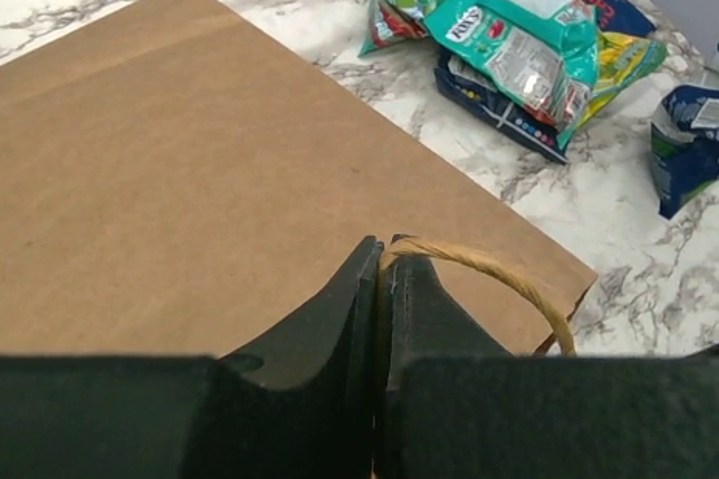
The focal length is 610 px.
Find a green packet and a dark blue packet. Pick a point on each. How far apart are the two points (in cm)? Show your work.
Green packet: pixel (516, 25), depth: about 51.3 cm
Dark blue packet: pixel (462, 84), depth: about 52.6 cm
Gap across the image: about 6.6 cm
Depth gap = 52.6 - 51.3 = 1.3 cm
Distance = sqrt(gap across the image^2 + depth gap^2) = sqrt(6.6^2 + 1.3^2) = 6.7 cm
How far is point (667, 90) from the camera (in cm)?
64.9
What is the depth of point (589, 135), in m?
0.581
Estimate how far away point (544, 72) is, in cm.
50.2
